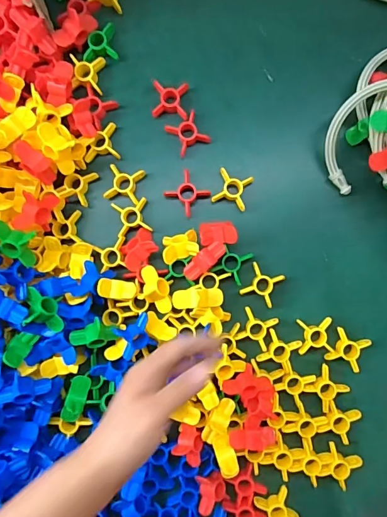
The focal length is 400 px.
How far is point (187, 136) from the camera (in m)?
0.473
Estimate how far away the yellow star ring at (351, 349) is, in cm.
47.8
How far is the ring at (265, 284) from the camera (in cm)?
47.7
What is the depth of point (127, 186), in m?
0.470
